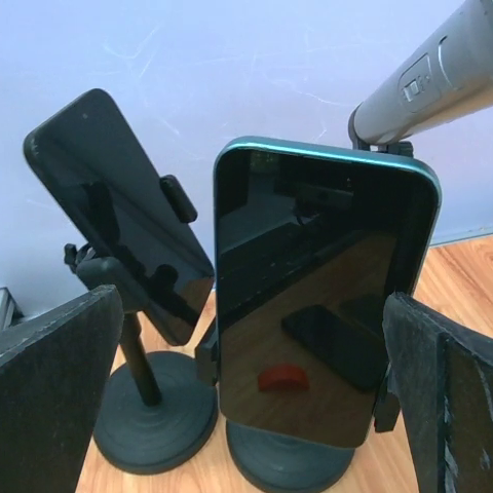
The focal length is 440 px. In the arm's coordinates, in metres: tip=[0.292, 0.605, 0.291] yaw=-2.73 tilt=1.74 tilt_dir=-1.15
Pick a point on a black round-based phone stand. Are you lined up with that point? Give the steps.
Black round-based phone stand: pixel (150, 437)
Spot straight below the gripper: (257, 402)
Error right in the picture ≈ -0.096 m
Error up in the picture ≈ 0.072 m (measured parallel to the ground, though from here the point appears below the landing spot)
Picture right, in the arm's axes = (cos(yaw), sin(yaw)) = (cos(-2.73), sin(-2.73)) = (-0.916, -0.400)
Picture up, in the arm's axes = (-sin(yaw), cos(yaw)) = (0.400, -0.916)
Move = error right × picture right + error up × picture up = -0.096 × (-0.916, -0.400) + 0.072 × (0.400, -0.916) = (0.117, -0.028) m
Goal = tip + move = (0.292, 0.605) + (0.117, -0.028) = (0.409, 0.577) m
Distance to move = √(0.117² + (-0.028)²) = 0.120 m
Lined up (within 0.02 m)? 0.120 ≥ 0.02, so no
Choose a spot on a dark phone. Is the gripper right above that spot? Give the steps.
Dark phone: pixel (347, 348)
Spot straight below the gripper: (257, 402)
Error right in the picture ≈ 0.036 m
Error up in the picture ≈ 0.003 m
Picture right, in the arm's axes = (cos(yaw), sin(yaw)) = (cos(-2.73), sin(-2.73)) = (-0.916, -0.400)
Picture up, in the arm's axes = (-sin(yaw), cos(yaw)) = (0.400, -0.916)
Move = error right × picture right + error up × picture up = 0.036 × (-0.916, -0.400) + 0.003 × (0.400, -0.916) = (-0.032, -0.017) m
Goal = tip + move = (0.292, 0.605) + (-0.032, -0.017) = (0.260, 0.588) m
Distance to move = √((-0.032)² + (-0.017)²) = 0.036 m
Lined up (within 0.02 m)? 0.036 ≥ 0.02, so no
